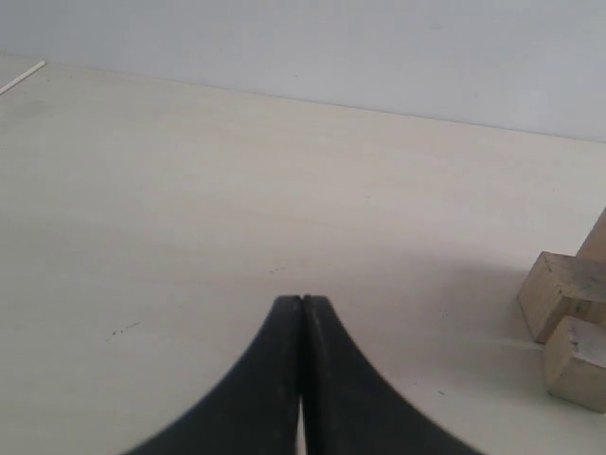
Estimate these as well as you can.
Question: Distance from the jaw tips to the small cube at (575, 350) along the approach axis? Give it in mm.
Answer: 147 millimetres

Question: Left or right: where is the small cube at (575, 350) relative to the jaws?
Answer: right

